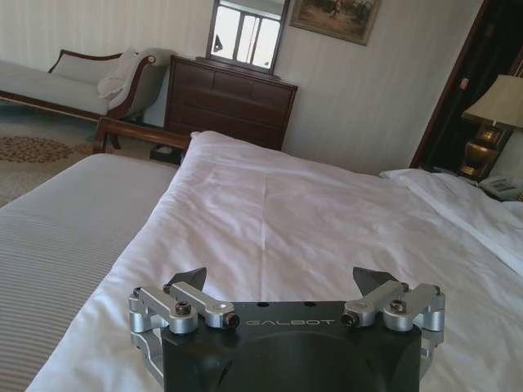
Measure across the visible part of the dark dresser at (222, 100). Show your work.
Physical span ≈ 114.0 cm
Endpoints: (168, 92), (290, 112)
Span in the image = sqrt((290 - 168)^2 + (112 - 92)^2) = 124 px
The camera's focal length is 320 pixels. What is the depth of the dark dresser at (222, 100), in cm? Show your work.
Depth = focal length * physical span / span in the image = 320 * 114.0 / 124 = 294.2 cm
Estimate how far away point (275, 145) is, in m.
3.163
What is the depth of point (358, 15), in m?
3.106
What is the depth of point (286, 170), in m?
1.383
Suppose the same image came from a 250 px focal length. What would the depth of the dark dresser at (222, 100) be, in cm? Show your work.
Depth = focal length * physical span / span in the image = 250 * 114.0 / 124 = 229.8 cm
